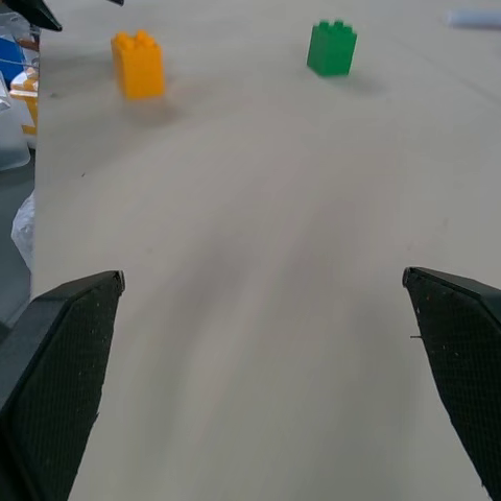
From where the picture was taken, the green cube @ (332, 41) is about 36.5 cm away.
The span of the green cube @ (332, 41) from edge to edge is 3.9 cm.
